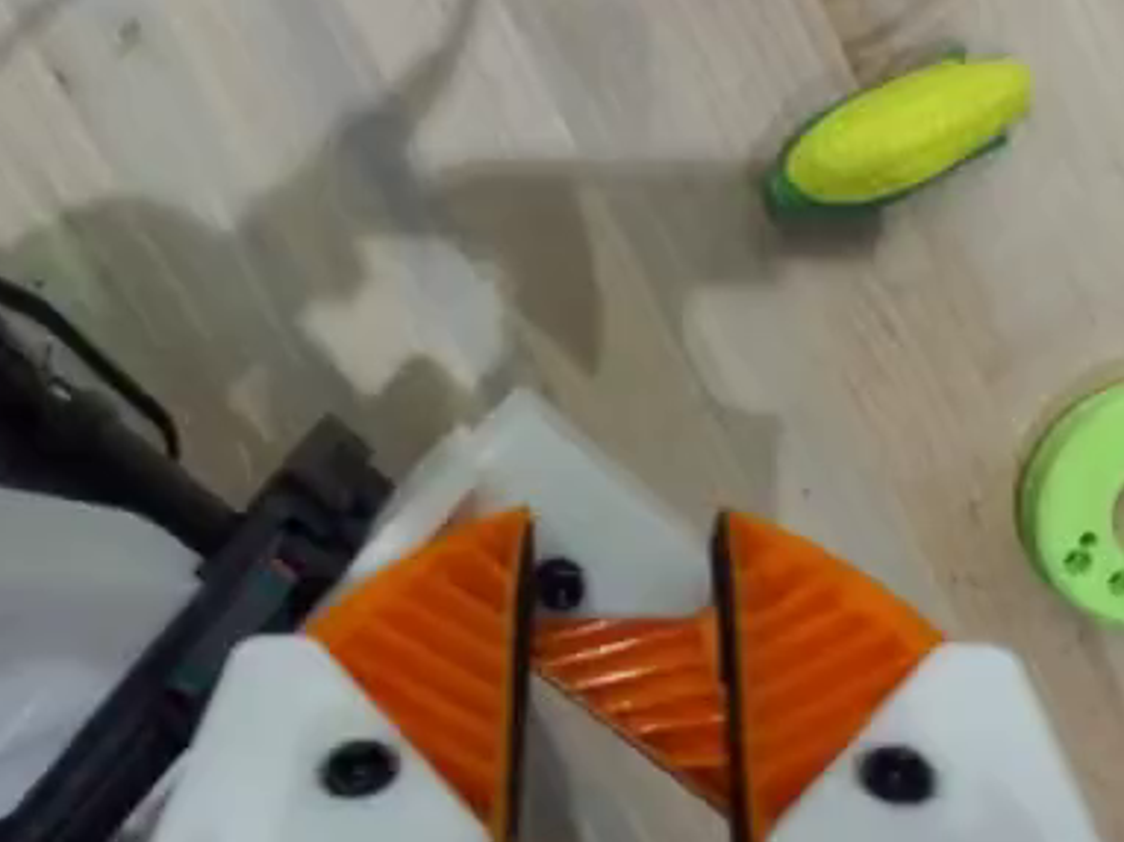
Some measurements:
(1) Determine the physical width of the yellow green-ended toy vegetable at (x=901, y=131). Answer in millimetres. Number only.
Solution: 36
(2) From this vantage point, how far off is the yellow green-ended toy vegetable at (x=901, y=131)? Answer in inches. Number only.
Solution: 13
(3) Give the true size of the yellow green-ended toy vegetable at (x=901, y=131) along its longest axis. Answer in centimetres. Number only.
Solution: 9
